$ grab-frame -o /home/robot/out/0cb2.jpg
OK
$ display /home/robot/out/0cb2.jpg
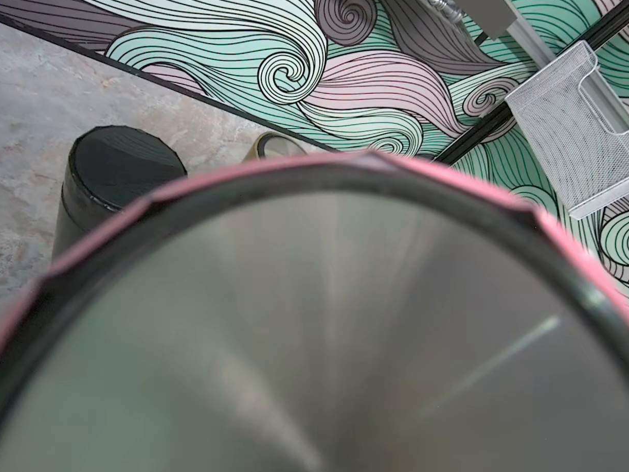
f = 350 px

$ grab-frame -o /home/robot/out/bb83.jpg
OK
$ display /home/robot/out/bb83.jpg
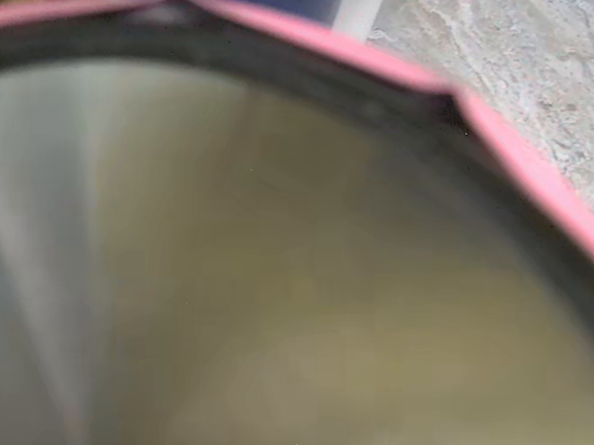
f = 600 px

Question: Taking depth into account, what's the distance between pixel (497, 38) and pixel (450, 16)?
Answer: ~0.03m.

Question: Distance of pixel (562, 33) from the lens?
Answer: ~0.42m.

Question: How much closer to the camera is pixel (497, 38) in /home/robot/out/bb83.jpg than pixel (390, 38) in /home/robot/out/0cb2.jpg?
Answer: 0.22m.

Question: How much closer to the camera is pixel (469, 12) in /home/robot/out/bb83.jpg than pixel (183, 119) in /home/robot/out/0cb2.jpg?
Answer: 0.15m.

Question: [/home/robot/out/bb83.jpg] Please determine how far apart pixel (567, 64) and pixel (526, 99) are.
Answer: ~0.04m.

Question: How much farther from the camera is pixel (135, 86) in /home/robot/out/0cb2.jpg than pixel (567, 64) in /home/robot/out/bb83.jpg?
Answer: 0.13m.

